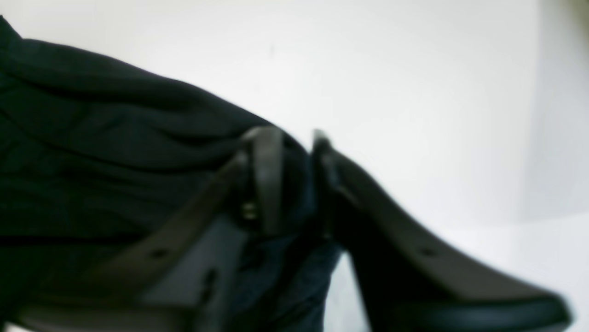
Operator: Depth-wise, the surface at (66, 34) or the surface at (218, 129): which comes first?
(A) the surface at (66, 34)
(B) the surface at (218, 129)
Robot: B
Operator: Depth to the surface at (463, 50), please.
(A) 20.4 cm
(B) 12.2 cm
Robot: A
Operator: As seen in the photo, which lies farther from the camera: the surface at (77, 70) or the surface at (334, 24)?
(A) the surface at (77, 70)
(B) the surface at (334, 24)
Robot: B
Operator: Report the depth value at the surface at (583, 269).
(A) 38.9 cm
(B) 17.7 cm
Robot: B
